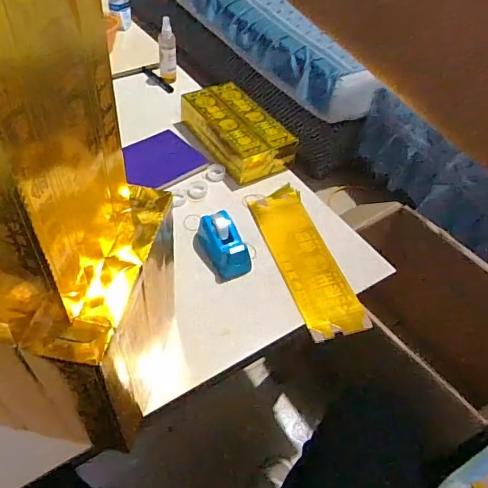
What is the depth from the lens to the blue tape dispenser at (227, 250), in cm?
71.7
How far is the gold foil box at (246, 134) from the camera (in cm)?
92.0
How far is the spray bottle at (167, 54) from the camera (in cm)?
106.5
